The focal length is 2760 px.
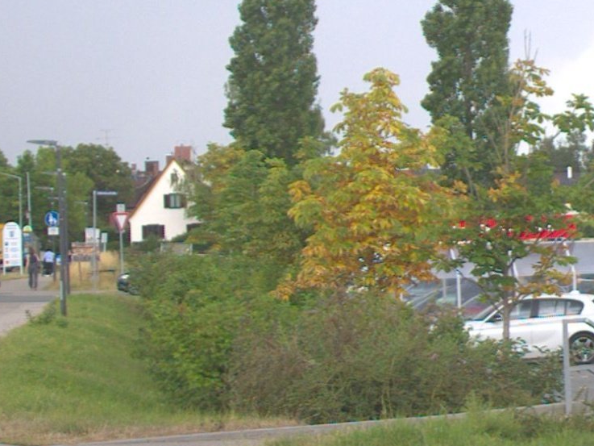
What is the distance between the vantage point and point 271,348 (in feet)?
93.2

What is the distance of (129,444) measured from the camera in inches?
900

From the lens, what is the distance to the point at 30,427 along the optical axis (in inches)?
970

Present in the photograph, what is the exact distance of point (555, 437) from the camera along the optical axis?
876 inches

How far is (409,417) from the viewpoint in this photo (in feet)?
67.5

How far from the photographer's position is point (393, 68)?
140 ft

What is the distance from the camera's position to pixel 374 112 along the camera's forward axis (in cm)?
4282

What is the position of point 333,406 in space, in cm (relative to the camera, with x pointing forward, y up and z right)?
(2504, -166, 33)

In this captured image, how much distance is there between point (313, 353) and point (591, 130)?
4655mm

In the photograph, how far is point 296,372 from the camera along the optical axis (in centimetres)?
2682

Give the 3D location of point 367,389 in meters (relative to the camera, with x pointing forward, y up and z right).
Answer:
(25.05, -1.49, 0.63)

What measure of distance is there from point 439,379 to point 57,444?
14.0 feet

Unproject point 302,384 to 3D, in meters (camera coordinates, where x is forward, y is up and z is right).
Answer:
(26.83, -1.55, 0.06)

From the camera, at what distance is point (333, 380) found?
25.4 meters
